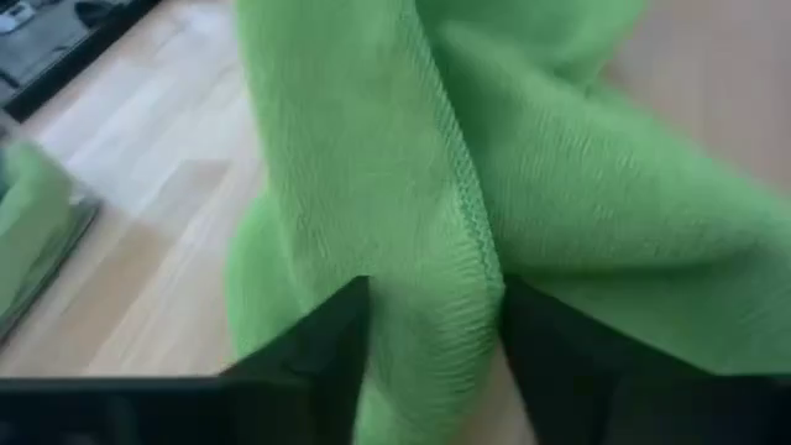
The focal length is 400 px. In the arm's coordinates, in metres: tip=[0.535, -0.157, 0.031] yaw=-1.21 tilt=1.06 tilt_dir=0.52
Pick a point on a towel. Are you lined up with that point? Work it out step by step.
Towel: at (471, 167)
Spot straight below the gripper: (435, 296)
Error right in the image ≈ 0.015 m
Error up in the image ≈ 0.023 m
Image right, in the arm's axes = (cos(yaw), sin(yaw)) = (cos(-1.21), sin(-1.21)) = (0.353, -0.936)
Image up, in the arm's axes = (-sin(yaw), cos(yaw)) = (0.936, 0.353)
Move = error right * image right + error up * image up = 0.015 * (0.353, -0.936) + 0.023 * (0.936, 0.353) = (0.027, -0.006) m
New position = tip + move = (0.535, -0.157) + (0.027, -0.006) = (0.562, -0.163) m
Length of the move = sqrt(0.027^2 + (-0.006)^2) = 0.028 m
Lined up (within 0.02 m)? 0.028 >= 0.02, so no
